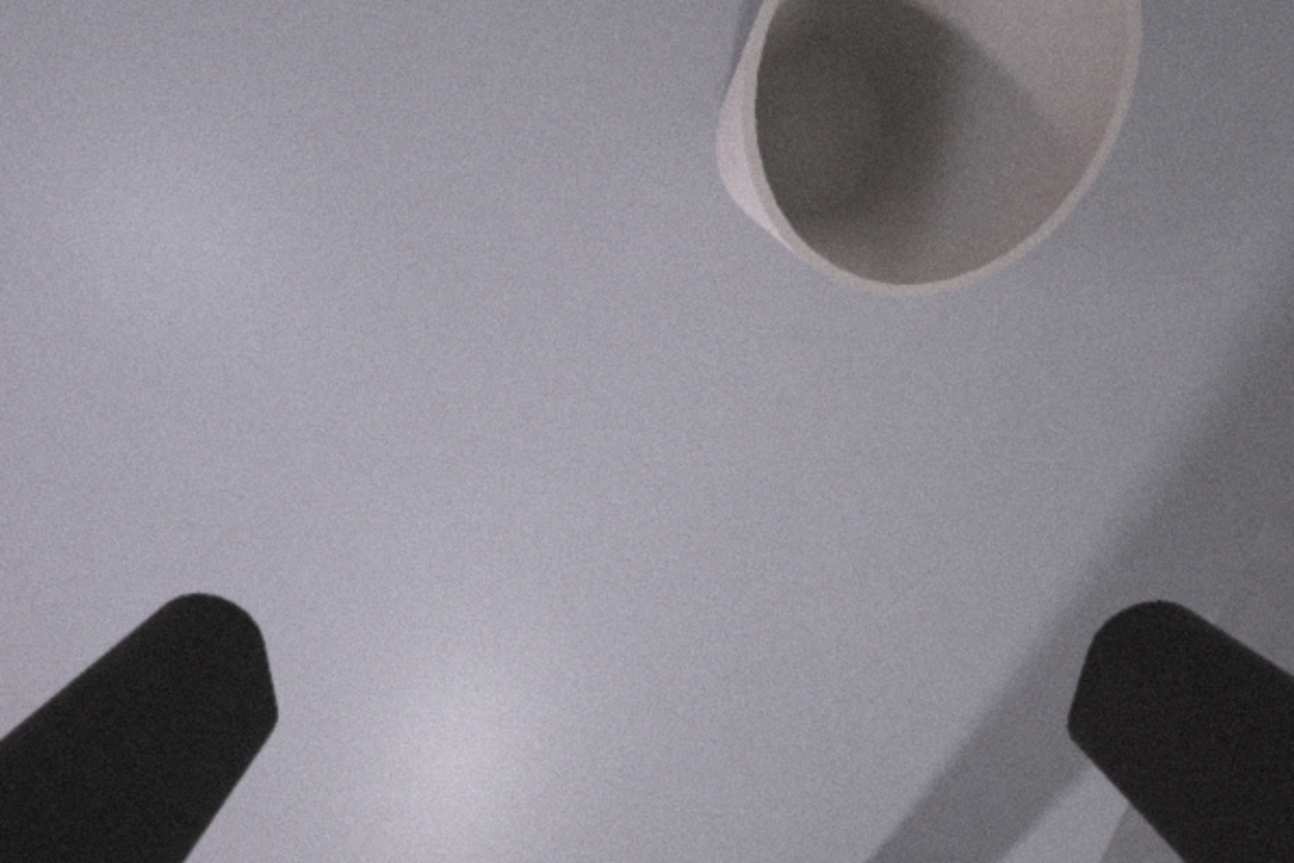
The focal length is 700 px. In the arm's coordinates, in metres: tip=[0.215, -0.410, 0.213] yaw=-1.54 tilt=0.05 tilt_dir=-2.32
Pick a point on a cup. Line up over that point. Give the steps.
Cup: at (924, 128)
Where the gripper would land: (611, 357)
Error right in the image ≈ 0.100 m
Error up in the image ≈ 0.080 m
Image right, in the arm's axes = (cos(yaw), sin(yaw)) = (cos(-1.54), sin(-1.54)) = (0.031, -1.000)
Image up, in the arm's axes = (-sin(yaw), cos(yaw)) = (1.000, 0.031)
Move = error right · image right + error up · image up = 0.100 · (0.031, -1.000) + 0.080 · (1.000, 0.031) = (0.083, -0.098) m
New position = tip + move = (0.215, -0.410) + (0.083, -0.098) = (0.298, -0.508) m
Distance to move = √(0.083² + (-0.098)²) = 0.128 m
Lined up before the move (within 0.02 m)? 0.128 ≥ 0.02, so no
